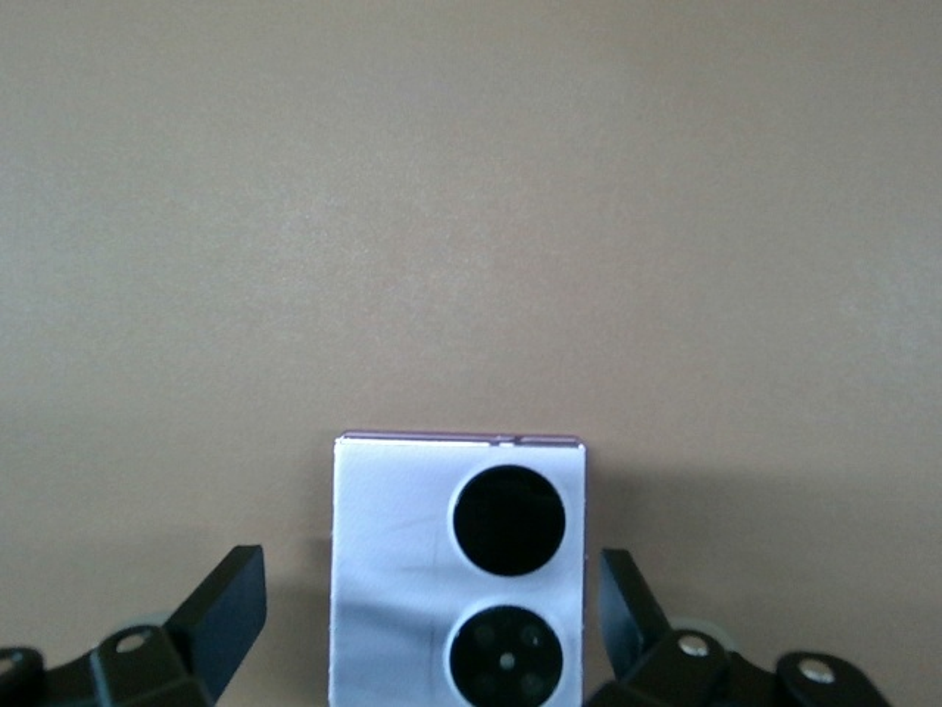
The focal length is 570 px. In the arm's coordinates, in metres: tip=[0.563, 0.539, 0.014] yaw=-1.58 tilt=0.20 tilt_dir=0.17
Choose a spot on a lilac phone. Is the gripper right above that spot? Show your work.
Lilac phone: at (458, 569)
Spot straight below the gripper: (437, 563)
Offset right in the image ≈ 0.006 m
Offset up in the image ≈ 0.002 m
Image right, in the arm's axes = (cos(yaw), sin(yaw)) = (cos(-1.58), sin(-1.58)) = (-0.009, -1.000)
Image up, in the arm's axes = (-sin(yaw), cos(yaw)) = (1.000, -0.009)
Move = offset right · image right + offset up · image up = 0.006 · (-0.009, -1.000) + 0.002 · (1.000, -0.009) = (0.002, -0.006) m
New position = tip + move = (0.563, 0.539) + (0.002, -0.006) = (0.565, 0.533) m
Distance to move = √(0.002² + (-0.006)²) = 0.006 m
Lined up (within 0.02 m)? 0.006 < 0.02, so yes
